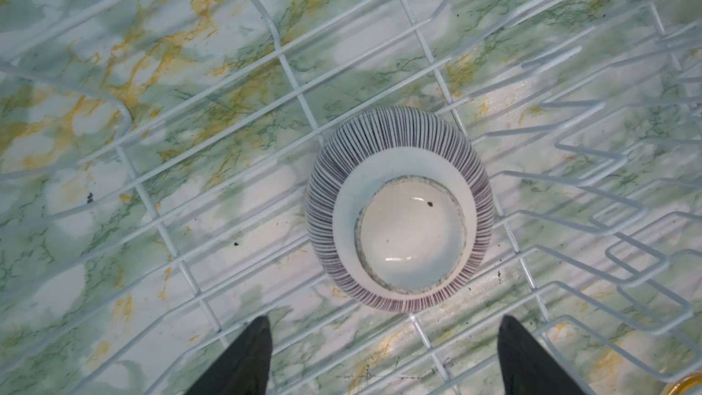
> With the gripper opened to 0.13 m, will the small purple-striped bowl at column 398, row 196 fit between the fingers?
yes
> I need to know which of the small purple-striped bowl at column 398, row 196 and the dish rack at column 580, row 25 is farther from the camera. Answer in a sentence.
Of the small purple-striped bowl at column 398, row 196 and the dish rack at column 580, row 25, the one farther from the camera is the dish rack.
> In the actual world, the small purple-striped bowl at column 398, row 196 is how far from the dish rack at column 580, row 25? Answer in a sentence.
distance from the small purple-striped bowl at column 398, row 196 to the dish rack at column 580, row 25 is roughly 7.5 in
